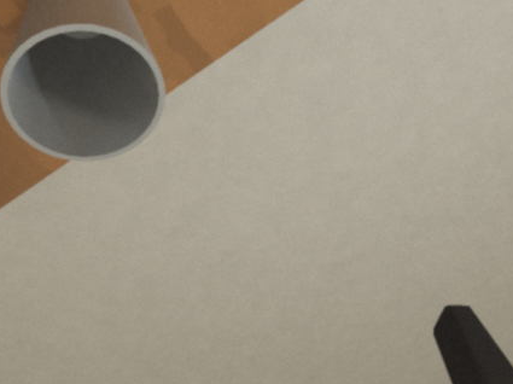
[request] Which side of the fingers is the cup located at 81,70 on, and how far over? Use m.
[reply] 0.070 m to the left.
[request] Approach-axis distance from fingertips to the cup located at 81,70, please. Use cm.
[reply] Around 20.5 cm forward.
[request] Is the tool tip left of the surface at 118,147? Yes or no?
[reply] No.
